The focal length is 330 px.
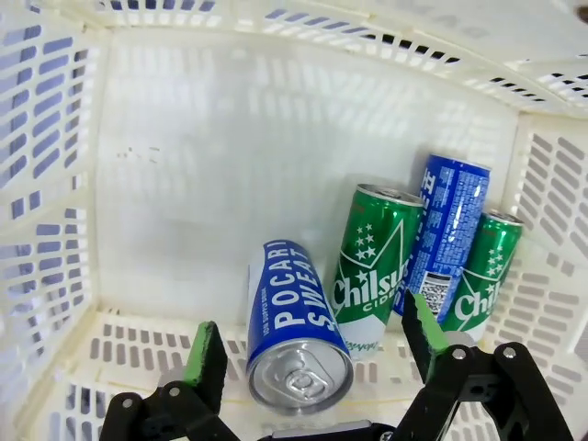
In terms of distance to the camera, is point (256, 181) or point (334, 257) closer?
point (256, 181)

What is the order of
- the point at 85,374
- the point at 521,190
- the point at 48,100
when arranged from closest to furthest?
the point at 48,100, the point at 85,374, the point at 521,190

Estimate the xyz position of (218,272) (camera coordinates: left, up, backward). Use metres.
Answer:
(0.062, -0.037, -0.265)

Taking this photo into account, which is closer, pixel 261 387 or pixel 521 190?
pixel 261 387

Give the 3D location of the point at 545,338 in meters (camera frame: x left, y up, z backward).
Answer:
(-0.201, -0.089, -0.202)

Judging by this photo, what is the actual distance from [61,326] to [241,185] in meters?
0.173

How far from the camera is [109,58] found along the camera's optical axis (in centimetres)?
20.3

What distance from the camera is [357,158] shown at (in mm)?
250

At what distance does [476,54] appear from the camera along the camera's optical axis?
0.147m

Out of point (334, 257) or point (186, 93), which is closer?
point (186, 93)

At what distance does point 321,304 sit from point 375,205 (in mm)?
79

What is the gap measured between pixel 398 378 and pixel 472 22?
250mm

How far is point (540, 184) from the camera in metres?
0.229

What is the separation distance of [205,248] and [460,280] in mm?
211

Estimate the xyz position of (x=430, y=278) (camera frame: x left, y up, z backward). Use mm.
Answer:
(-103, -39, -235)

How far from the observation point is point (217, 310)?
0.275m

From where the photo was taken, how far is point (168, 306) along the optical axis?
26.9 cm

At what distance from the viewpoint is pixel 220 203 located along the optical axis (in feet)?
0.816

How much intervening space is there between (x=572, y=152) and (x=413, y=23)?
177 millimetres

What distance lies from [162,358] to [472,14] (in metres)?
0.280

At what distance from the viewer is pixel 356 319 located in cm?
23.8

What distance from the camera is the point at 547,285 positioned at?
211 millimetres

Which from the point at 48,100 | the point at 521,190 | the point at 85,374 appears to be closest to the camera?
the point at 48,100
